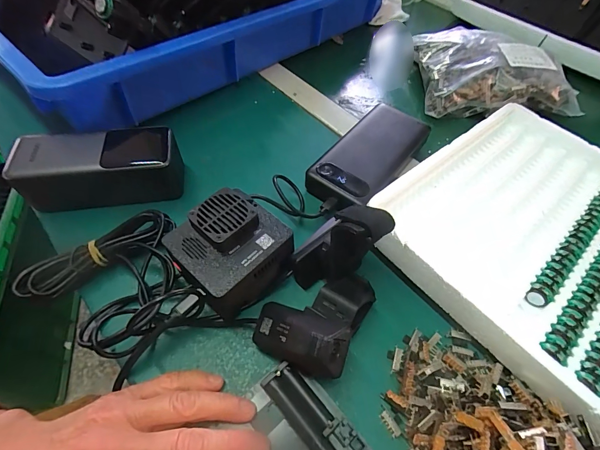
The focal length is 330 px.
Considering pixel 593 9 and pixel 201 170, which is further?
pixel 593 9

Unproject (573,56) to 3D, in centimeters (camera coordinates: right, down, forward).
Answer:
(43.8, -26.9, 49.7)

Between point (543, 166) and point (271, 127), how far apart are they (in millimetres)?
320

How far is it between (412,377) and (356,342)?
48 mm

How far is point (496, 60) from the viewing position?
0.408 metres

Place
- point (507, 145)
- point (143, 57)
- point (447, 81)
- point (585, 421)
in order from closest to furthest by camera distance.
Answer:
point (585, 421) → point (143, 57) → point (507, 145) → point (447, 81)

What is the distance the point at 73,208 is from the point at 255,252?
19.2 centimetres

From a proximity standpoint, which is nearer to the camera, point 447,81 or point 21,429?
point 21,429

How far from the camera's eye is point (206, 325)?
0.858ft

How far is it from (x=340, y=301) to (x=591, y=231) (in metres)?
0.248

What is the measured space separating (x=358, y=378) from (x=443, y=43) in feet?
1.501

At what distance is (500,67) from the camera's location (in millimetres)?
402

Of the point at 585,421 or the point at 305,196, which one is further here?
the point at 305,196

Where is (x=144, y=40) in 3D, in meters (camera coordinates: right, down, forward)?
(-0.148, -0.178, 0.319)

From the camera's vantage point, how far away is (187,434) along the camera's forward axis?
0.658 feet

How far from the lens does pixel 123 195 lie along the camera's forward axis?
12.46 inches

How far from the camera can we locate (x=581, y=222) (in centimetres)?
29.9

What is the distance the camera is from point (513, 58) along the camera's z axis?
0.408 m

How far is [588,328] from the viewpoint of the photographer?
237 mm

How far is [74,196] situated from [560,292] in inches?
16.45

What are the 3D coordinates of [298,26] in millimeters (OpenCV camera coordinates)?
(-2, -272, 442)

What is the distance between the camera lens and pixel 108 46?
315 mm

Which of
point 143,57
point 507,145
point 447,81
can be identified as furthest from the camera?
point 447,81
